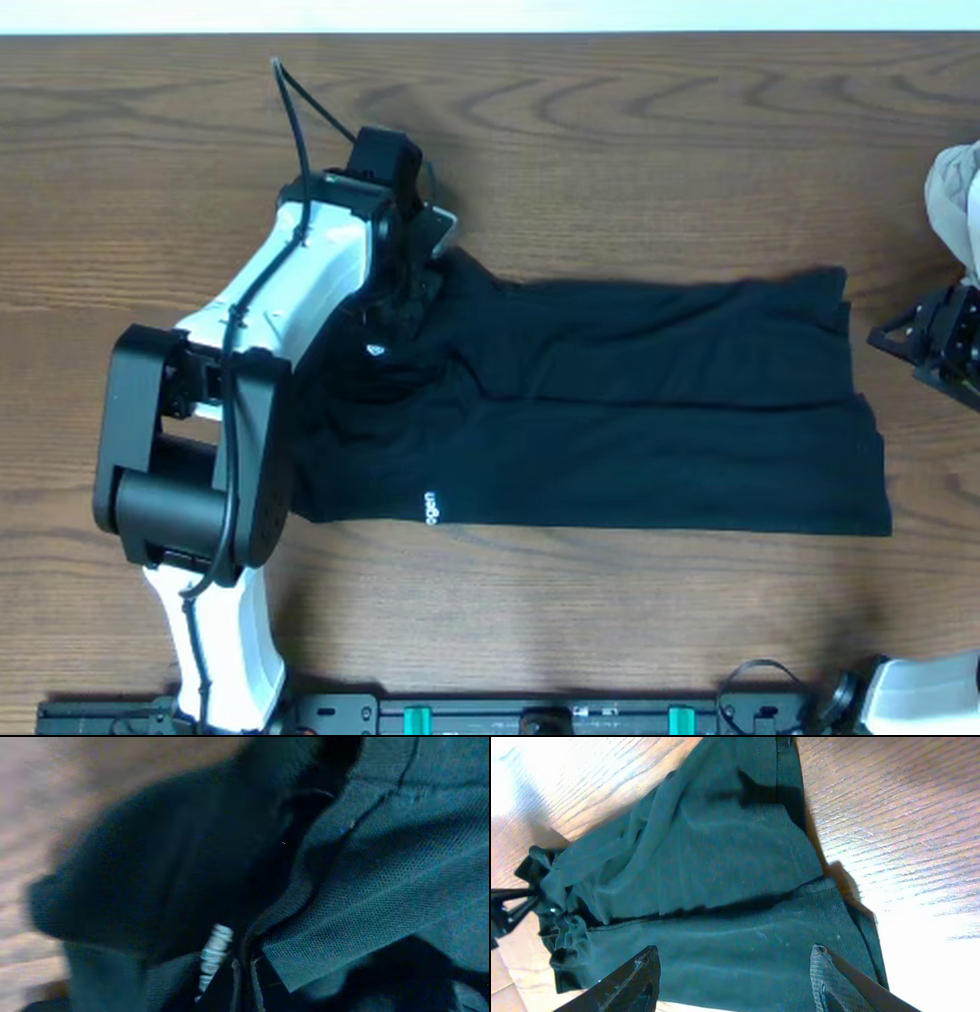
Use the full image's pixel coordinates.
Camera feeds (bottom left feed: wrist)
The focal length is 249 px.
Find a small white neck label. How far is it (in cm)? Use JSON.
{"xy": [215, 953], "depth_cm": 10.5}
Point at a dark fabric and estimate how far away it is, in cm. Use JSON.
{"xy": [366, 867], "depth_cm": 10.1}
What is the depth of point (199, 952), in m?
0.108
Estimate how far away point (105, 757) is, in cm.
9.5
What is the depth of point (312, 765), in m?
0.095
